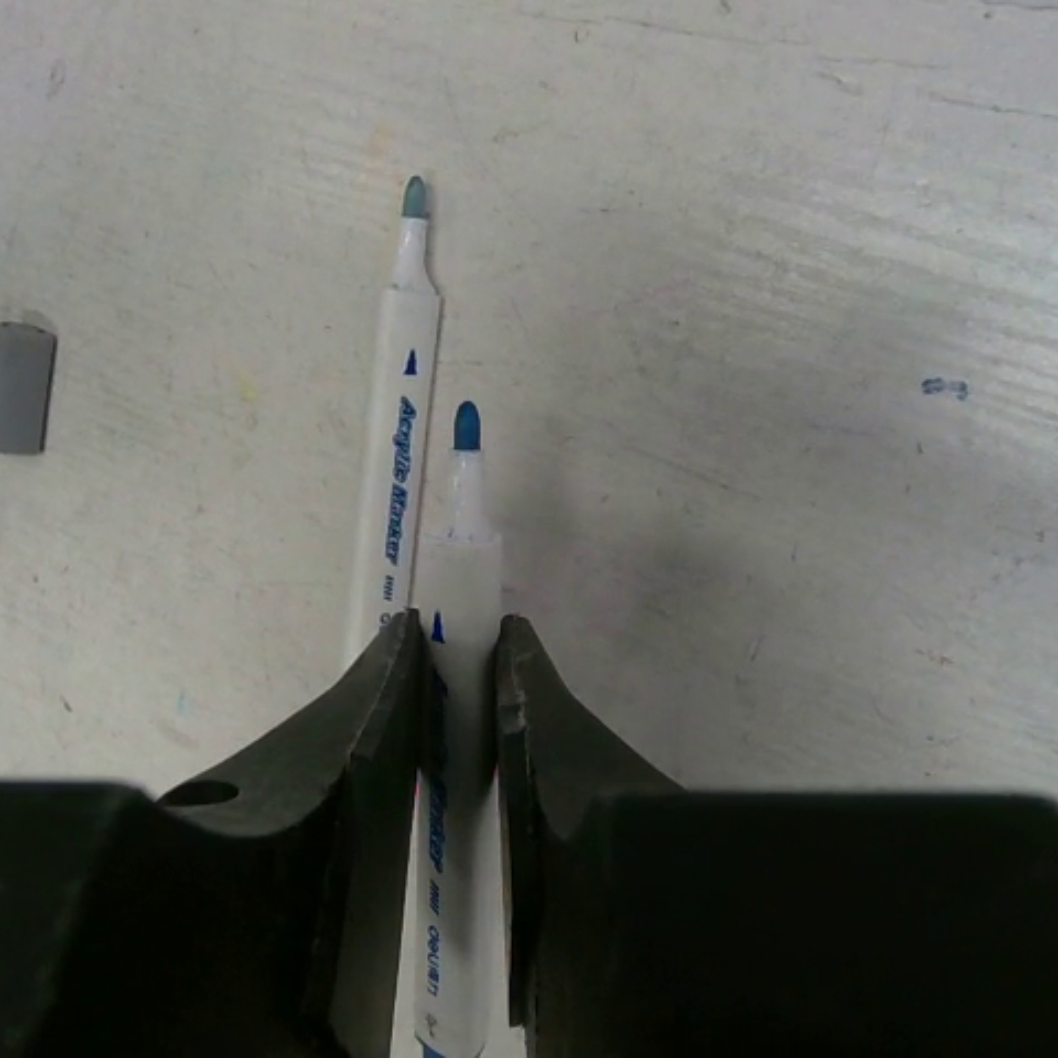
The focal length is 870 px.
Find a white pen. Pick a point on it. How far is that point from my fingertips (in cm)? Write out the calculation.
Where the fingertips would meet: pixel (462, 638), depth ≈ 14.9 cm
White pen: pixel (402, 375), depth ≈ 16.3 cm
Forward = object depth - fingertip depth = 16.3 - 14.9 = 1.4 cm
Right of the fingertips ≈ -1.2 cm
Down from the fingertips ≈ -4.8 cm
Distance = √(forward² + right² + down²) = √(1.4² + (-1.2)² + (-4.8)²) = 5.1 cm
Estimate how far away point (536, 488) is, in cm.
16.7
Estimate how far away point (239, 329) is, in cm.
18.6
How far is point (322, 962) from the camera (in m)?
0.06
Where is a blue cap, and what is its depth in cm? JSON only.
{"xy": [466, 439], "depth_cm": 13.8}
